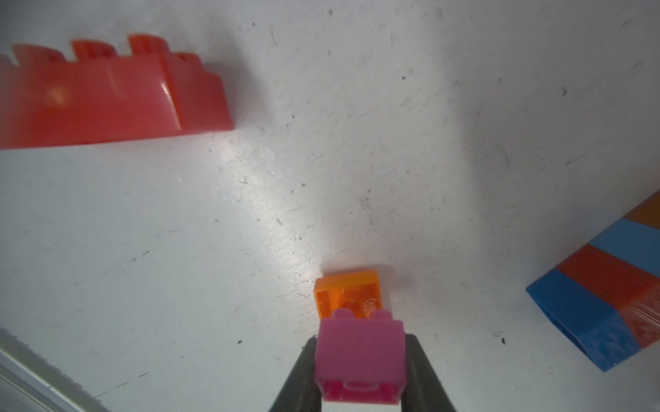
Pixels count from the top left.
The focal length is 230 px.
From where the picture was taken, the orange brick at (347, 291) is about 11.2 cm away.
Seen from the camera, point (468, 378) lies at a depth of 14.9 cm.
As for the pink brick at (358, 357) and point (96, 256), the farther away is point (96, 256).
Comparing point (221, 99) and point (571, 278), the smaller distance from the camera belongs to point (221, 99).
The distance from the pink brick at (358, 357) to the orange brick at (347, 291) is 3.7 cm.
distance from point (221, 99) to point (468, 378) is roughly 19.9 cm
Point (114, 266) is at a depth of 11.2 cm.
